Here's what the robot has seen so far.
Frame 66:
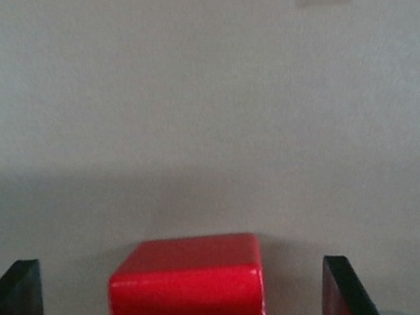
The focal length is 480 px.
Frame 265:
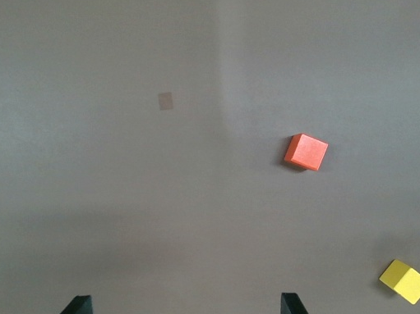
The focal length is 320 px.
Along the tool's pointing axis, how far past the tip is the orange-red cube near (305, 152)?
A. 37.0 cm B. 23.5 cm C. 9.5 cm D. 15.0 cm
A

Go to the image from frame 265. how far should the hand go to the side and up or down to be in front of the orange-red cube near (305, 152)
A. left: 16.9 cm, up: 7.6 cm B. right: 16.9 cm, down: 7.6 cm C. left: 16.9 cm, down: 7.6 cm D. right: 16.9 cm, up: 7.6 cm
D

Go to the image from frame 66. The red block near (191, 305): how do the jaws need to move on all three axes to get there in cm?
Right: 0.3 cm, down: 0.5 cm, back: 1.6 cm

